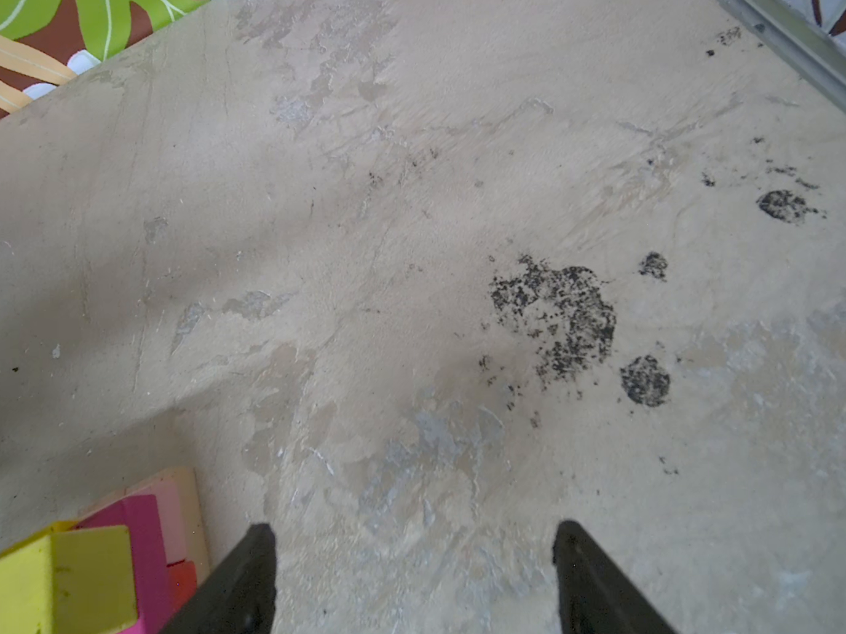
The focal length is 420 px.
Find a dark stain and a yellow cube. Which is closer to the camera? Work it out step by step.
Dark stain: pixel (644, 378), depth ≈ 16.9 cm
Yellow cube: pixel (45, 601), depth ≈ 11.4 cm
Comparison: 11.4 < 16.9
Closer: yellow cube
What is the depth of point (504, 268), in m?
0.197
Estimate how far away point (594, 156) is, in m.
0.207
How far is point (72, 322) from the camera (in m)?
0.245
